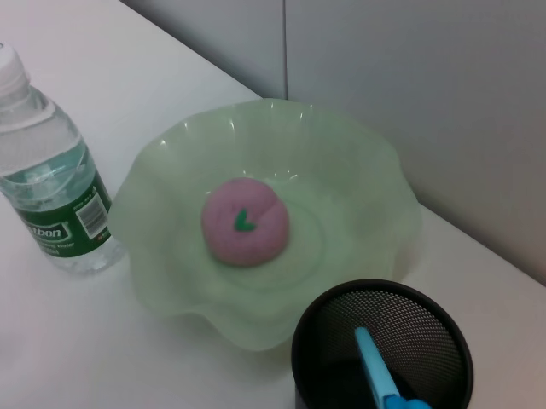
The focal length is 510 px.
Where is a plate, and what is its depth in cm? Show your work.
Position in the image: (162, 195)
Edges: (135, 290), (385, 141)
Span in pixels = sqrt((385 - 135)**2 + (290 - 141)**2) = 291 px
Real span ~ 21.4 cm
Depth = focal length * real span / span in pixels = 510 * 21.4 / 291 = 37.5 cm
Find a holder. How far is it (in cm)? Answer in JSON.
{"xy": [328, 331], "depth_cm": 28.9}
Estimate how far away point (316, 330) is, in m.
0.274
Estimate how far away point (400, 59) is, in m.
0.371
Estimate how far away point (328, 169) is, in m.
0.428
